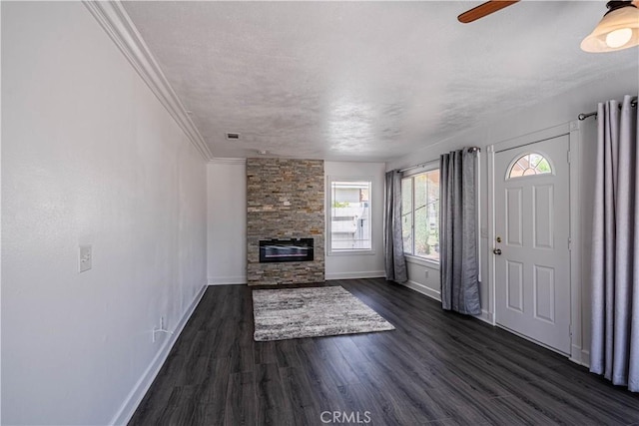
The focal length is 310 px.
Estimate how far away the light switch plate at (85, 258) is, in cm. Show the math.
Edges: (85, 245), (85, 271)
Physical size ≈ 13.0 cm
Size in pixels = 271 - 245 = 26 px
Distance from the camera = focal length * physical size / size in pixels = 310 * 13.0 / 26 = 155.0 cm
